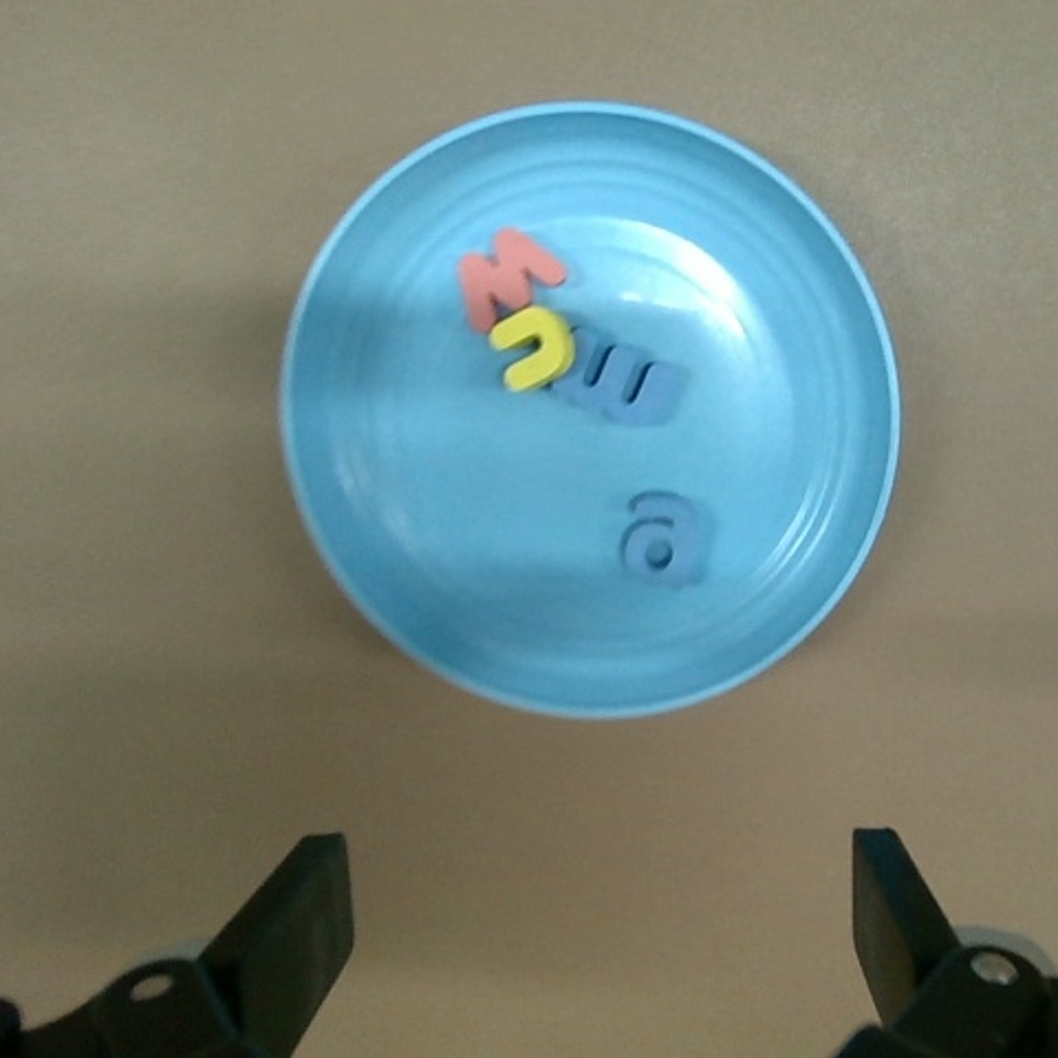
- The blue plate — how wide is it in reality? (Unit: inches) Return JSON.
- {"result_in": 7.8}
